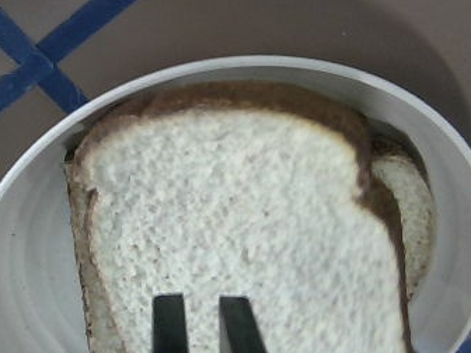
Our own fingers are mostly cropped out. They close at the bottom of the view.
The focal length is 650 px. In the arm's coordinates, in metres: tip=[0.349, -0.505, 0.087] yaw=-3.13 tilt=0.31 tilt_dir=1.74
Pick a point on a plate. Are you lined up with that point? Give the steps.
Plate: pixel (24, 292)
Spot straight below the gripper: (180, 214)
Offset right in the picture ~ -0.059 m
Offset up in the picture ~ -0.049 m
Picture right, in the arm's axes = (cos(yaw), sin(yaw)) = (cos(-3.13), sin(-3.13)) = (-1.000, -0.012)
Picture up, in the arm's axes = (-sin(yaw), cos(yaw)) = (0.012, -1.000)
Move = offset right * picture right + offset up * picture up = -0.059 * (-1.000, -0.012) + (-0.049) * (0.012, -1.000) = (0.058, 0.050) m
Target = tip + move = (0.349, -0.505) + (0.058, 0.050) = (0.407, -0.455) m
Length of the move = sqrt(0.058**2 + 0.050**2) = 0.077 m
Lined up (within 0.02 m)? 0.077 >= 0.02, so no
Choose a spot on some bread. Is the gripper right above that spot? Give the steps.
Bread: pixel (213, 189)
Spot straight below the gripper: (180, 214)
Offset right in the picture ~ 0.010 m
Offset up in the picture ~ 0.008 m
Picture right, in the arm's axes = (cos(yaw), sin(yaw)) = (cos(-3.13), sin(-3.13)) = (-1.000, -0.012)
Picture up, in the arm's axes = (-sin(yaw), cos(yaw)) = (0.012, -1.000)
Move = offset right * picture right + offset up * picture up = 0.010 * (-1.000, -0.012) + 0.008 * (0.012, -1.000) = (-0.010, -0.008) m
Target = tip + move = (0.349, -0.505) + (-0.010, -0.008) = (0.339, -0.513) m
Length of the move = sqrt((-0.010)**2 + (-0.008)**2) = 0.013 m
Lined up (within 0.02 m)? 0.013 < 0.02, so yes
